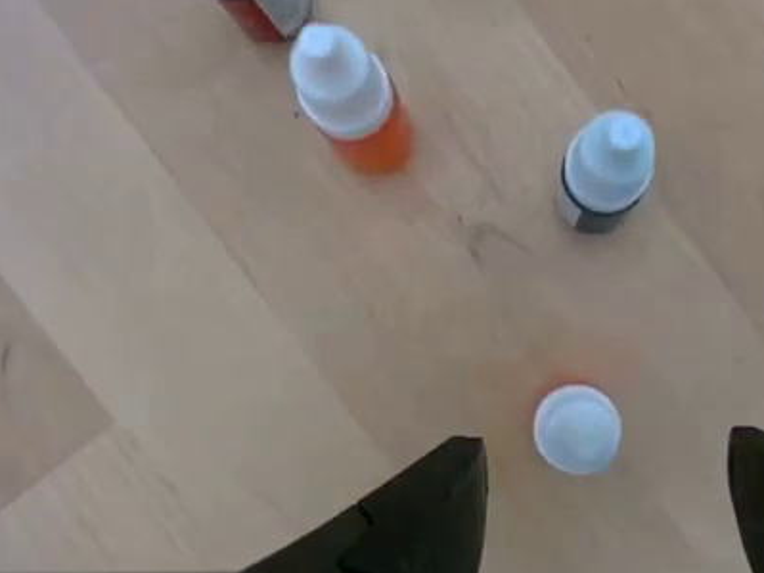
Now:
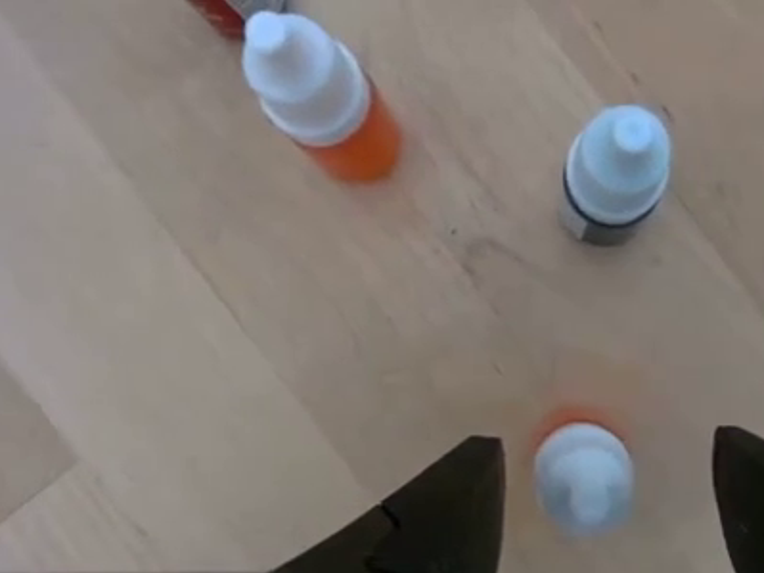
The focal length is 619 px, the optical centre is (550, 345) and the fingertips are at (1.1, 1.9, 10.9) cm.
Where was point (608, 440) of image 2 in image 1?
[599, 399]
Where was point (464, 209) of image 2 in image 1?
[470, 198]
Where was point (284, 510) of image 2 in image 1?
[304, 470]
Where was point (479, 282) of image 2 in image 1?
[483, 264]
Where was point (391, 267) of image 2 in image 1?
[405, 250]
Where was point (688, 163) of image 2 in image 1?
[666, 158]
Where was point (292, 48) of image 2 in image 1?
[336, 57]
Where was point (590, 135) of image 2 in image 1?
[588, 136]
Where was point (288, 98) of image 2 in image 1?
[326, 98]
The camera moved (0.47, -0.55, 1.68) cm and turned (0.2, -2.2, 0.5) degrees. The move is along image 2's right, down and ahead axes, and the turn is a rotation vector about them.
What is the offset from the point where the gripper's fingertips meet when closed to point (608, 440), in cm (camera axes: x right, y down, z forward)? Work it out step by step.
Match in image 1: (599, 399)
Lens distortion: small
With the camera's turn undone = (599, 399) rotated by (-0.2, 2.2, -0.5) degrees = (624, 401)
Shift in y = 401 - 440 = -39 px
Pixels from centre = 401 - 345 = 56 px
Depth = (focal length * move down - pixels from centre * move ahead) / shift = (619 * (-0.55) - 56 * 1.68) / (-39) = (-340.45 - 94.08) / (-39) = -434.53 / (-39) = 11.1 cm
Right of the camera = (x - centre x) * depth / focal length = (608 - 550) * 11.1 / 619 = 1.0 cm
Down from the camera = (y - centre y) * depth / focal length = (440 - 345) * 11.1 / 619 = 1.7 cm
Offset = (right, down, depth) - fingertips = (1.0, 1.7, 11.1) - (1.1, 1.9, 10.9) = (-0.1, -0.2, 0.2) cm
If I closed now, would that point be between the fingertips? yes
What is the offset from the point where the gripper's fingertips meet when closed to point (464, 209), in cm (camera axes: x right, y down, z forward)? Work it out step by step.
Match in image 1: (470, 198)
Lens distortion: small
With the camera's turn undone = (470, 198) rotated by (-0.2, 2.2, -0.5) degrees = (493, 201)
Shift in x = 493 - 464 = 29 px
Pixels from centre = 493 - 550 = -57 px
Depth = (focal length * move right - pixels from centre * move ahead) / shift = (619 * 0.47 - (-57) * 1.68) / 29 = (290.93 - (-95.76)) / 29 = 386.69 / 29 = 13.3 cm
Right of the camera = (x - centre x) * depth / focal length = (464 - 550) * 13.3 / 619 = -1.8 cm
Down from the camera = (y - centre y) * depth / focal length = (209 - 345) * 13.3 / 619 = -2.9 cm
Offset = (right, down, depth) - fingertips = (-1.8, -2.9, 13.3) - (1.1, 1.9, 10.9) = (-2.9, -4.8, 2.4) cm
If I closed now, would that point be between the fingertips? no
